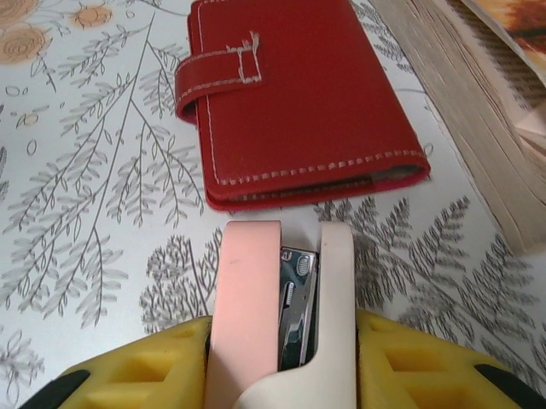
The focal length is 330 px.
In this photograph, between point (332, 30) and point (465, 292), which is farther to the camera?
point (332, 30)

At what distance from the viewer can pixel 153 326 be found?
100mm

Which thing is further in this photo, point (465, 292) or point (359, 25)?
point (359, 25)

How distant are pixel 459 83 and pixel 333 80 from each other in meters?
0.04

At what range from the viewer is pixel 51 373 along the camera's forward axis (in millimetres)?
96

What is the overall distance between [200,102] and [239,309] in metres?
0.08

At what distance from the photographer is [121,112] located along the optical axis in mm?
144

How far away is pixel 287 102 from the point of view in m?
0.12

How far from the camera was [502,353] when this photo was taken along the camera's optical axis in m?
0.09

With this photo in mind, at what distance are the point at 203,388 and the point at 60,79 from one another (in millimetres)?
156

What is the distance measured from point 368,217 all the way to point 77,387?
92 mm

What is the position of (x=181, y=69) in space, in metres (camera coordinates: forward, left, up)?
(0.128, 0.036, 0.052)

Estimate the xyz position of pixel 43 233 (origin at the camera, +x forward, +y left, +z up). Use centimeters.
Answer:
(11.7, 8.3, -1.0)

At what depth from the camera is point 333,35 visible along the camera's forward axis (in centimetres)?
13.4

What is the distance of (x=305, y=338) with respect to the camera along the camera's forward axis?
0.263 feet

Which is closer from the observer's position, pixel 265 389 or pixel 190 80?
pixel 265 389

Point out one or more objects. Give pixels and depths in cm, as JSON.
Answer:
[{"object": "red wallet", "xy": [299, 102], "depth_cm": 11.7}]

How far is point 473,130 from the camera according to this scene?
0.375ft
